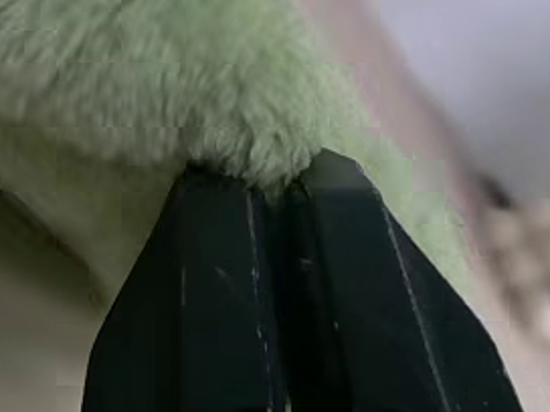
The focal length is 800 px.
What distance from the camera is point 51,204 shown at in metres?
0.099

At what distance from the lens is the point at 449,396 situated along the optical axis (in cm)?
6.6

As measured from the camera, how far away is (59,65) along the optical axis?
0.264 feet

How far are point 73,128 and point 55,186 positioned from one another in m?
0.013

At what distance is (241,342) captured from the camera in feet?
0.216

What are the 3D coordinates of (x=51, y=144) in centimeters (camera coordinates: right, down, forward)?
(-2.5, -0.7, 8.6)

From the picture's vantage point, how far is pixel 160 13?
82mm

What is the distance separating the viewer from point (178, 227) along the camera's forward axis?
7.4cm

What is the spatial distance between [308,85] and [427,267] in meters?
0.023

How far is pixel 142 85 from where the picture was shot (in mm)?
81

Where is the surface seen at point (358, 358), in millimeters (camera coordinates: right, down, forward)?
(6, 12, 65)

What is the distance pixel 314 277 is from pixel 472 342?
1.4cm

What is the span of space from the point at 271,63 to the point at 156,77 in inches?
0.49

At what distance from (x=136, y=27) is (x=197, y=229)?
2.3 centimetres

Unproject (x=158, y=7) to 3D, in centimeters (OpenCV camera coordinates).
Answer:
(-1.2, -2.1, 8.2)

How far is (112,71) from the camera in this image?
0.265ft

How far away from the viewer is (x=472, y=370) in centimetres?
6.9
